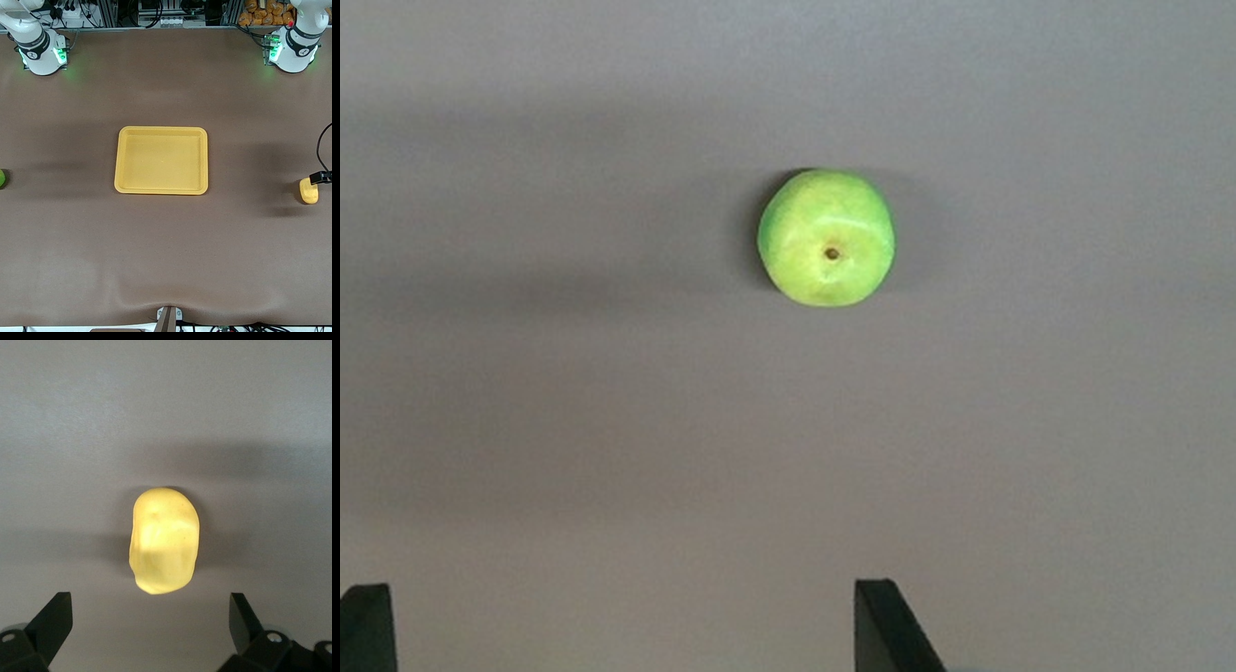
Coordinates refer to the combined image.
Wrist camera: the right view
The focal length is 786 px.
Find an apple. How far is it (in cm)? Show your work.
Location: (830, 238)
Edges: (757, 239), (895, 239)
Size in the image = 895 - 757 = 138 px
True size ≈ 7.9 cm
Depth = focal length * true size / size in the image = 786 * 7.9 / 138 = 45.0 cm
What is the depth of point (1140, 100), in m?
0.47
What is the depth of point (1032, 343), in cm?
52.6
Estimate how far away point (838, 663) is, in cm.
62.5
